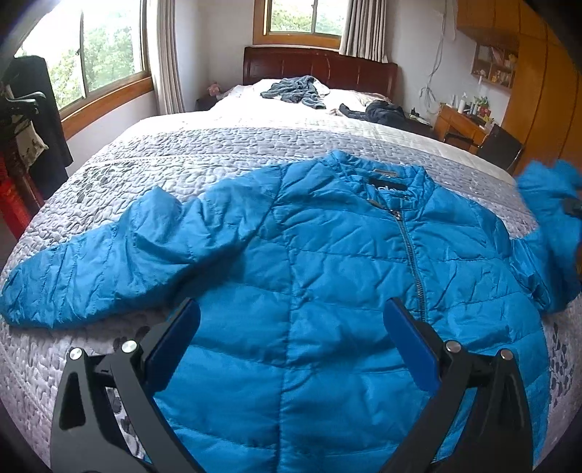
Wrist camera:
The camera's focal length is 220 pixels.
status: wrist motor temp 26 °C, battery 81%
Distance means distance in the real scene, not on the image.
(1) Between the spot at pixel (288,283) and the spot at pixel (238,358), what's the distance? Tell me briefly.
Solution: Just about 80 millimeters.
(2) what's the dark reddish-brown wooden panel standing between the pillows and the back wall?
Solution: a bed headboard
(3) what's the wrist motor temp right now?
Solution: 26 °C
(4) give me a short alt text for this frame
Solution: A blue zip-up jacket spread out on a bed in a bedroom, with black gripper fingers in the foreground.
(5) Could you check which is nearer to the camera, the headboard at (320,65) or the blue puffer jacket at (327,273)? Tell me briefly.
Solution: The blue puffer jacket is closest.
(6) What distance is there between the blue puffer jacket at (327,273) and the headboard at (320,65)? Tell me briefly.
Solution: About 2737 millimeters.
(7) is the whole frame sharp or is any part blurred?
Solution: Mostly sharp, but the raised sleeve end at the right edge is blurred.
(8) Depth check: which is nearer the camera, the spot at pixel (238,358) or the spot at pixel (338,257)? Tell me briefly.
Solution: The spot at pixel (238,358), it seems.
